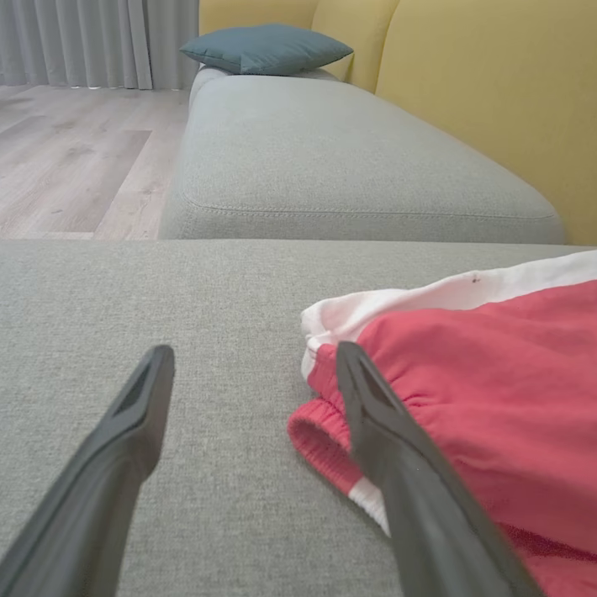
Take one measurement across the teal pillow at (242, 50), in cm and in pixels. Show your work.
Actual size: about 65.5 cm
Endpoints: (180, 50), (352, 50)
Apparent size = 352 - 180 = 172 px
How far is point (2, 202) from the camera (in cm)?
131.0
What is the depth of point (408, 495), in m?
0.069
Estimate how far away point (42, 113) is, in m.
2.382
